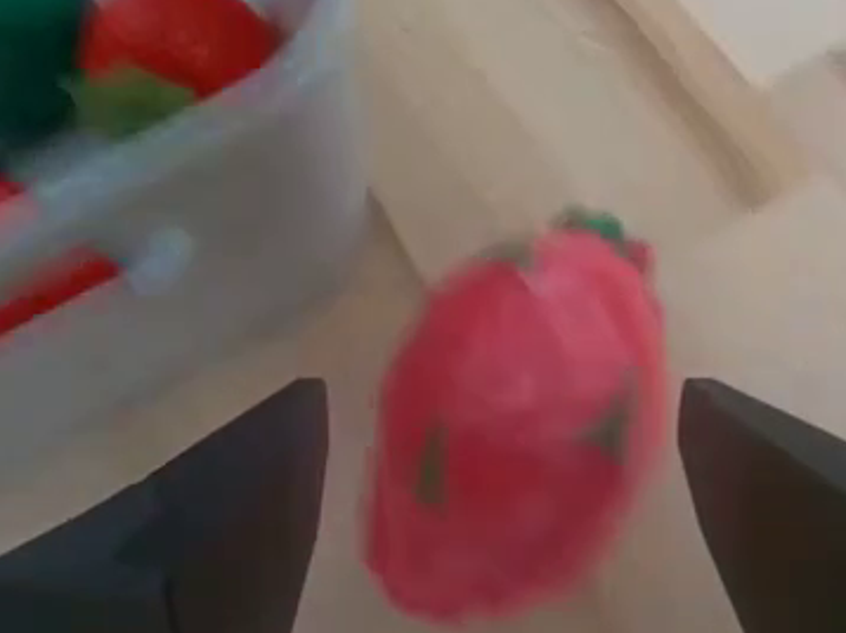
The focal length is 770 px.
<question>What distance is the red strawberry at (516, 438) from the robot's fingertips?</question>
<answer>That's about 0.5 centimetres.</answer>
